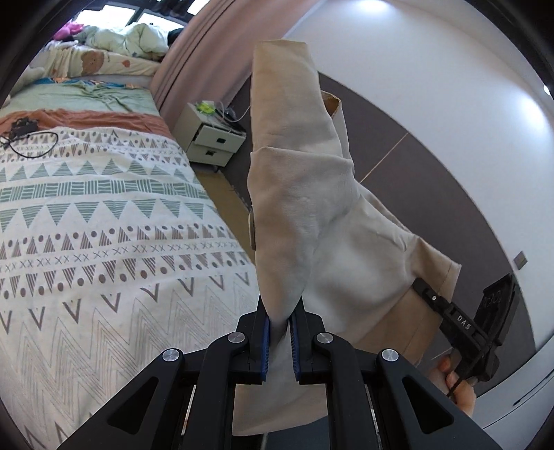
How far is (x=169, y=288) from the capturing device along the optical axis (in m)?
0.376

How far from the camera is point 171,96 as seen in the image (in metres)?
1.174

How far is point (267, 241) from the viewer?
10.0cm

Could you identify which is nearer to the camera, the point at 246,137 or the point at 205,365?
the point at 205,365

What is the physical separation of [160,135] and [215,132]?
0.676m

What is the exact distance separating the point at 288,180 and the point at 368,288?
145 millimetres

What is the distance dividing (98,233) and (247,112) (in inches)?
63.11

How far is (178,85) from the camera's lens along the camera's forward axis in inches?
44.60

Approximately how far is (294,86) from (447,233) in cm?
122.2

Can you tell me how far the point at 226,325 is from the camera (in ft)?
1.371

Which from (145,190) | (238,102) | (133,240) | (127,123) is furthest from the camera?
(238,102)

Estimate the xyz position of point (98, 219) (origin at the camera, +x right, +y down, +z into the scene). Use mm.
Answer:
(-408, -46, 353)

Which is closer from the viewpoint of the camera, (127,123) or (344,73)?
(127,123)

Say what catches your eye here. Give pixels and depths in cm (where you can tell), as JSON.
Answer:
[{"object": "black cable", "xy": [28, 138]}, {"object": "large beige garment", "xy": [312, 215], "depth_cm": 10.5}, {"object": "patterned cover", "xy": [97, 215], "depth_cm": 35.8}]

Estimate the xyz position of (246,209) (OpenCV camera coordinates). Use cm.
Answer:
(-24.7, -24.2, 164.3)

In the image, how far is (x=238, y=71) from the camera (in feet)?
4.402

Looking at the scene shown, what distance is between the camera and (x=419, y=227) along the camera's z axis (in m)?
0.990

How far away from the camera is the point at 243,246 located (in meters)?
1.342
